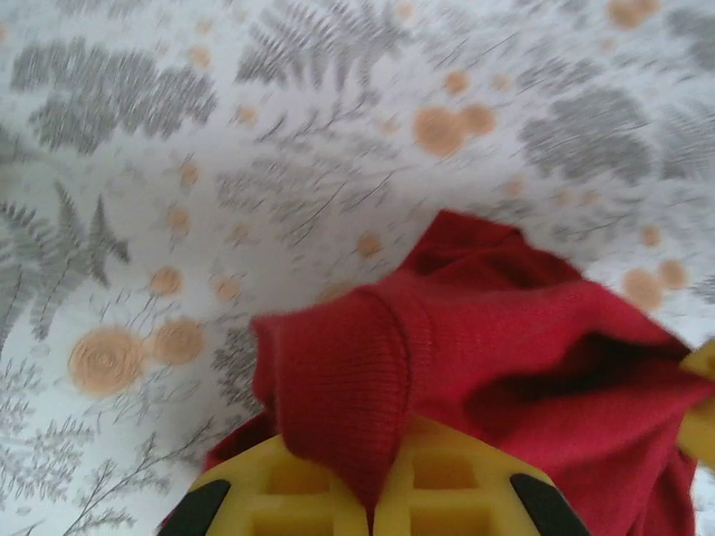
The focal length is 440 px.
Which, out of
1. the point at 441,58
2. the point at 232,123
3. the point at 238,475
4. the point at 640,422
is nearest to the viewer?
the point at 238,475

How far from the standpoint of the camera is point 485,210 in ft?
1.151

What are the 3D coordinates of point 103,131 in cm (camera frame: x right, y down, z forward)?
(-17.6, -9.4, 29.4)

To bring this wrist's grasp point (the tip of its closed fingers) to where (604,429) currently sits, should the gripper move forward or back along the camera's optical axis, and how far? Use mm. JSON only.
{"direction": "forward", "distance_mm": 60}

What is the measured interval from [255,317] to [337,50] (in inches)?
9.03

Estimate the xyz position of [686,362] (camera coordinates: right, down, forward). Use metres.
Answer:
(0.132, 0.038, 0.174)

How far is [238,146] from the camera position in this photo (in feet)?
1.030

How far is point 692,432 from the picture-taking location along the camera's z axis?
0.522 feet

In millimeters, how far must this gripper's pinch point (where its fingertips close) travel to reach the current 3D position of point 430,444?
23

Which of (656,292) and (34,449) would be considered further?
(656,292)

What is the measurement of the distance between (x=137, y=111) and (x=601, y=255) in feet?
1.246

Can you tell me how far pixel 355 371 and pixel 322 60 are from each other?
33.8 centimetres

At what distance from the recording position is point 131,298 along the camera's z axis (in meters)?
0.270

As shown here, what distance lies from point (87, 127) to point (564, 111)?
0.393 meters

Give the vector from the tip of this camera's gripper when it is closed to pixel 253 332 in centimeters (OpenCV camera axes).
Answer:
(-7.2, 0.7, 18.9)

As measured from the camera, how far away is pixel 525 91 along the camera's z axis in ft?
1.298

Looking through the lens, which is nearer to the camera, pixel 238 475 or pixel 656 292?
pixel 238 475

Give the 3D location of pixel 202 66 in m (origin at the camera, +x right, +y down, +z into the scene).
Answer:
(-0.119, -0.152, 0.324)

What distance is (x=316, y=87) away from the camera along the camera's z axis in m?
0.343

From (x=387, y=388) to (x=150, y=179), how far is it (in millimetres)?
280

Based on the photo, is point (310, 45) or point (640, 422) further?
point (310, 45)

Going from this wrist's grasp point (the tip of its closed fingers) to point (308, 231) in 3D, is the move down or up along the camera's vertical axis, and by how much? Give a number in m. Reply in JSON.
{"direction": "up", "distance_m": 0.061}

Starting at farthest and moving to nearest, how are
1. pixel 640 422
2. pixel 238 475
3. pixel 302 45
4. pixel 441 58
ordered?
pixel 441 58 → pixel 302 45 → pixel 640 422 → pixel 238 475

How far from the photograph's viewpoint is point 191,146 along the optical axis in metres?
0.306

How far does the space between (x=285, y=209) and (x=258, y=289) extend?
0.201 feet

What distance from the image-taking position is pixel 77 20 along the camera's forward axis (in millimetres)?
310

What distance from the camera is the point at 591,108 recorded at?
0.410 meters
